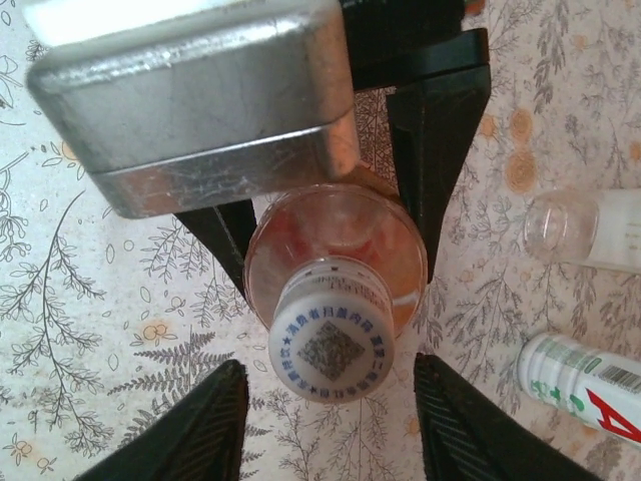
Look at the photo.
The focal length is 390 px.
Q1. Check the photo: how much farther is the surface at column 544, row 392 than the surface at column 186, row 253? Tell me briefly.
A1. Around 0.093 m deeper.

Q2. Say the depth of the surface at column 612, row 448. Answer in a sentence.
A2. That's 0.440 m.

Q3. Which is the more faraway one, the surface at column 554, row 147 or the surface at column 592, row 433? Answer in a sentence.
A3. The surface at column 592, row 433 is the more distant one.

